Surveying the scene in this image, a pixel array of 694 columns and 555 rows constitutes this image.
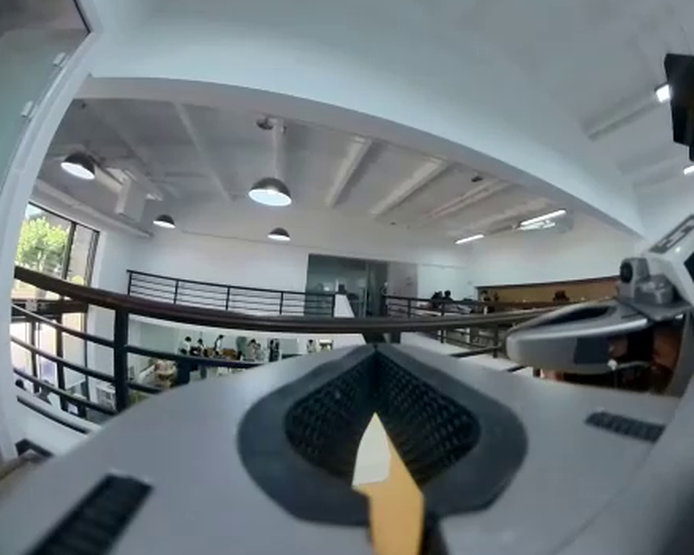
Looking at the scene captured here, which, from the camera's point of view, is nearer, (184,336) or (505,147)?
(505,147)

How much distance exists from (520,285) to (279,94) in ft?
19.466

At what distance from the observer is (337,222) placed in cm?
570.5

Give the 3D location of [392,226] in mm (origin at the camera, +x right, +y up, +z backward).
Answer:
(1179, 1293, -5962)

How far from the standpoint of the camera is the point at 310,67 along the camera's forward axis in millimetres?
941

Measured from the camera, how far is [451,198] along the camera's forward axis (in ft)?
14.376

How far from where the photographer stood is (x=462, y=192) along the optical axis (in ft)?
13.335

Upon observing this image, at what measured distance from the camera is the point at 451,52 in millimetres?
1229

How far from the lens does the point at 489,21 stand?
1.111 m

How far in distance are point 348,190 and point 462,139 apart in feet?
12.489

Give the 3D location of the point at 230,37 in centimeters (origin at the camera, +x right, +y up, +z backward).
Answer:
(-68.7, 125.0, -83.5)

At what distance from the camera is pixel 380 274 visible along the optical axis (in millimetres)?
6002

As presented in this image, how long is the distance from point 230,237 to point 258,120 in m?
3.698

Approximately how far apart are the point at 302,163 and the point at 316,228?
1.973 m

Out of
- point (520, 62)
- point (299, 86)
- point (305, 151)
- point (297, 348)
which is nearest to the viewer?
point (299, 86)

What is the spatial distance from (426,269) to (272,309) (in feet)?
12.959

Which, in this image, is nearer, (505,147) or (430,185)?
(505,147)

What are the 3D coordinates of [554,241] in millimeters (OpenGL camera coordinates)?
(4543, 626, -4115)

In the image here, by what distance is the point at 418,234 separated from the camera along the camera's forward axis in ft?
19.960

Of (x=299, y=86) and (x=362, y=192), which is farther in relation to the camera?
(x=362, y=192)

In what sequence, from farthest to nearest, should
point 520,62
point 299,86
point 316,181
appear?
point 316,181 → point 520,62 → point 299,86

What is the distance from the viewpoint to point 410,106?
1067 mm

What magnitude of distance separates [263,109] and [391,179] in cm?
353.9
